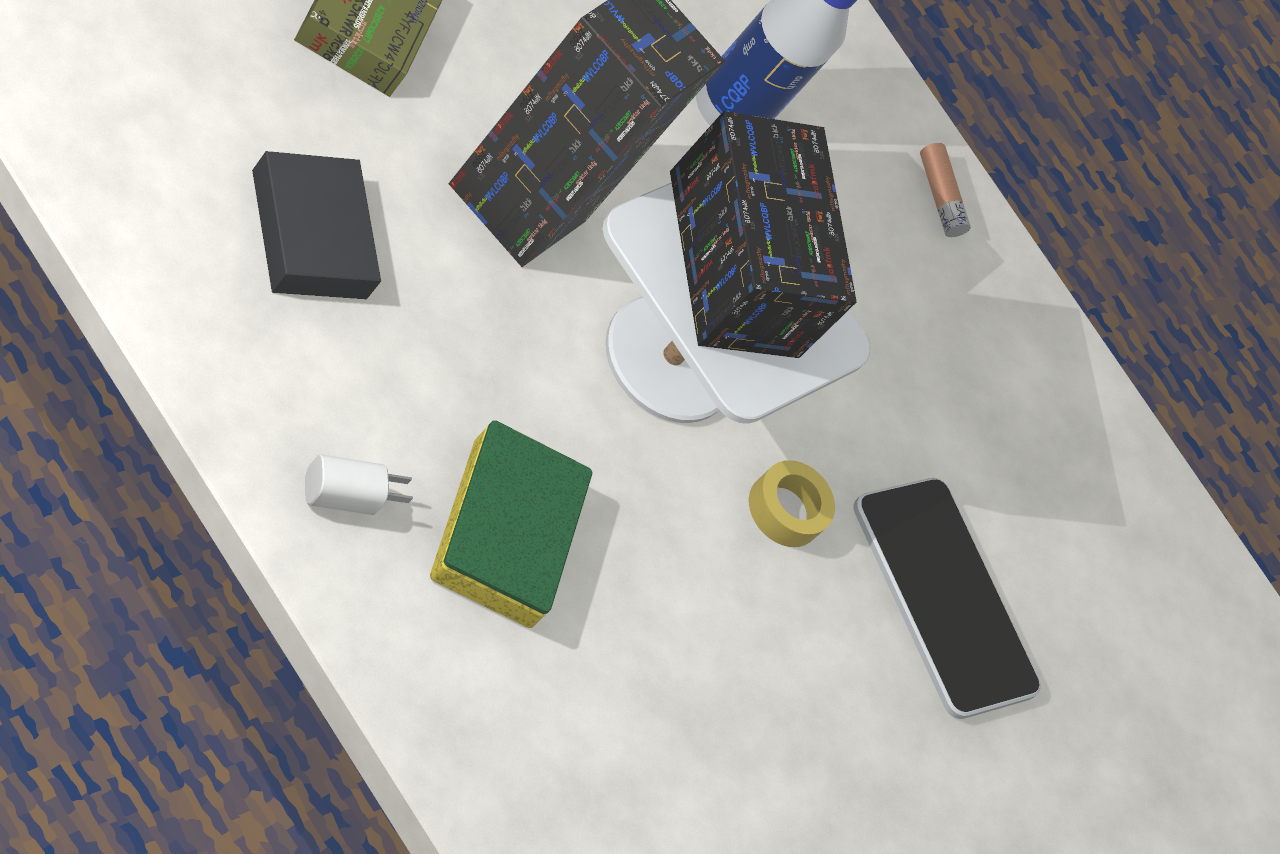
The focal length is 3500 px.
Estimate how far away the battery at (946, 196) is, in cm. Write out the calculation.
Actual size ≈ 6.9 cm
Endpoints: (930, 144), (959, 235)
Apparent size = √((959 − 930)² + (235 − 144)²) = 96 px
Depth = focal length × actual size ÷ apparent size = 3500 × 6.9 ÷ 96 = 251.6 cm
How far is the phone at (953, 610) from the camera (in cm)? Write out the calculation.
Actual size ≈ 15.9 cm
Endpoints: (896, 486), (998, 708)
Apparent size = √((998 − 896)² + (708 − 486)²) = 244 px
Depth = focal length × actual size ÷ apparent size = 3500 × 15.9 ÷ 244 = 228.1 cm
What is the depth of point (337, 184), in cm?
214.7
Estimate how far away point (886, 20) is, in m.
3.508
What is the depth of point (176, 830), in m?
2.724
